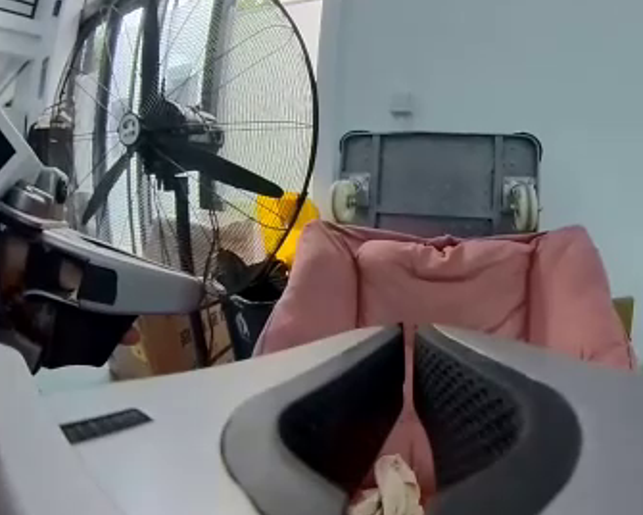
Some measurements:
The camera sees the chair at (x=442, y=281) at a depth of 56.5 cm.
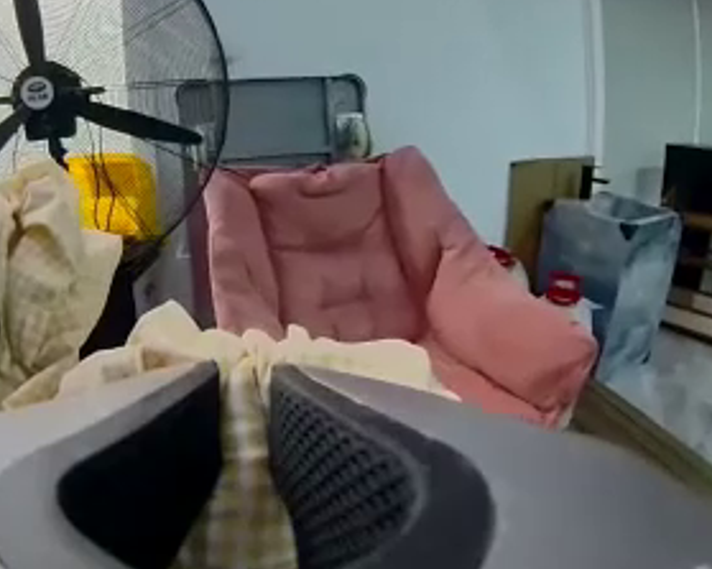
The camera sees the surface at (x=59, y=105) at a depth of 53.8 cm.
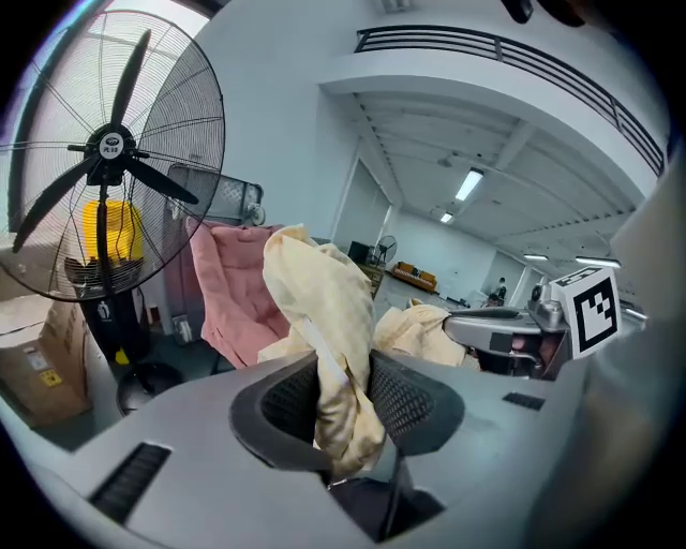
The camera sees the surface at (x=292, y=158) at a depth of 141.5 cm.
